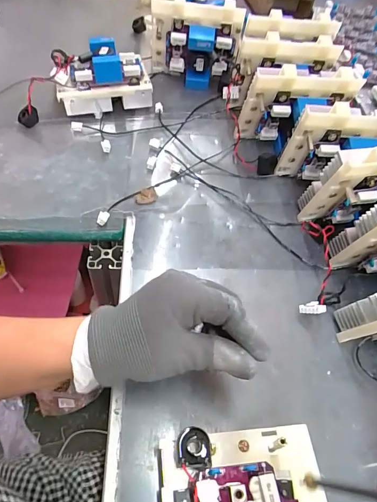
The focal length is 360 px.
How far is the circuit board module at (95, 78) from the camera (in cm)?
50.6
